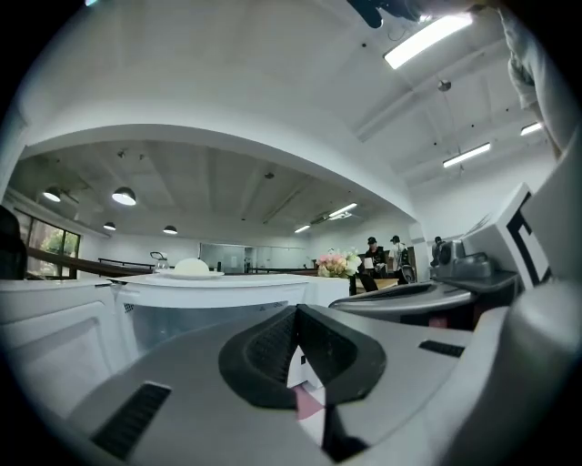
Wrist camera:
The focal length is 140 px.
d(the surface at [376, 157], the surface at [368, 141]) (metres) = 0.39
the surface at [416, 206] depth from viewpoint (metres) = 3.07
the surface at [231, 161] camera depth (metres) = 2.64
Euclidean the surface at [237, 181]–the surface at [231, 161] (metres) = 0.68
